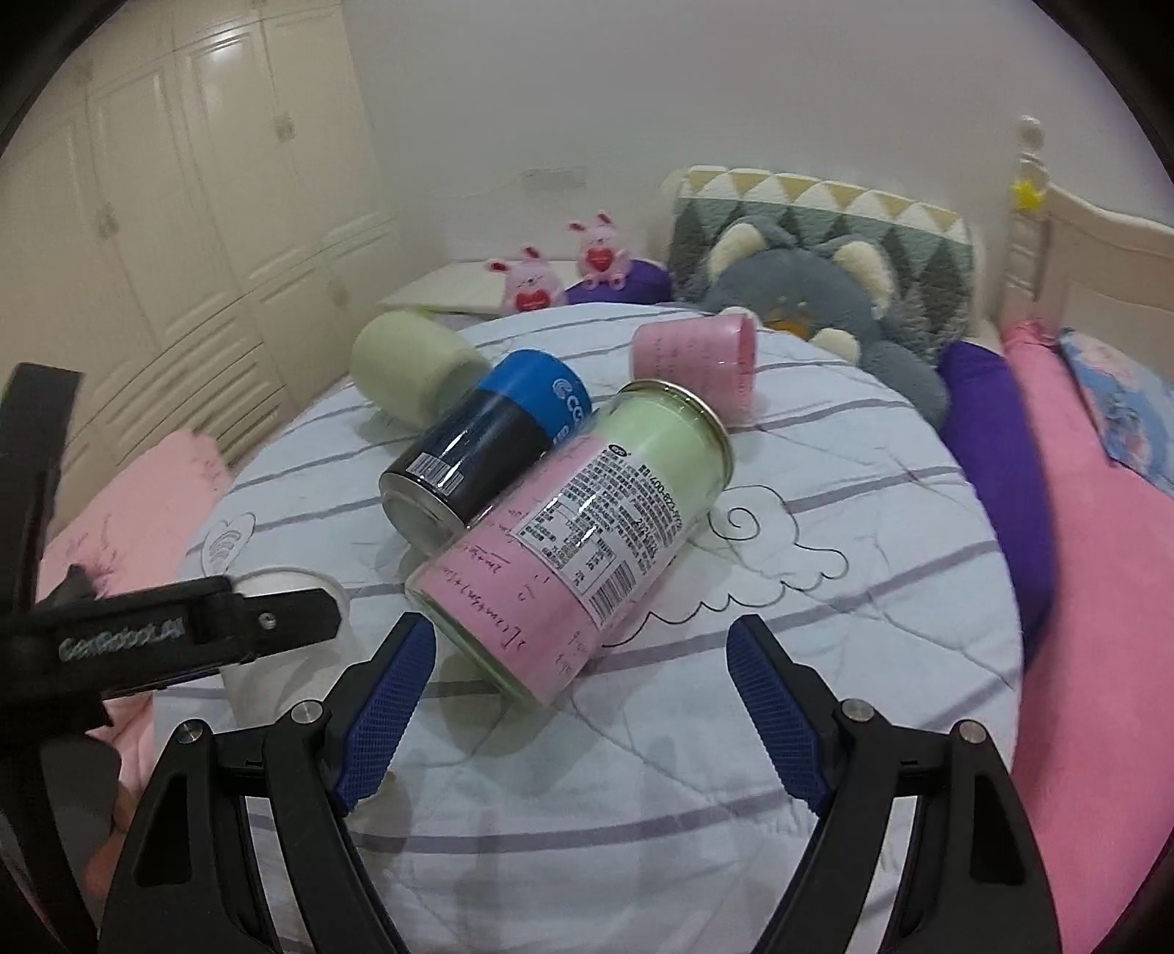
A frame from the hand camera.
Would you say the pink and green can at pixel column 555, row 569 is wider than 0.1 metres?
Nope

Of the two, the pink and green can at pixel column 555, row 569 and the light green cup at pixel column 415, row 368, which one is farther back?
The light green cup

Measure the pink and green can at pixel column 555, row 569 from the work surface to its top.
0.062 metres

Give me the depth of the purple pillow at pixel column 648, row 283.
0.860 metres

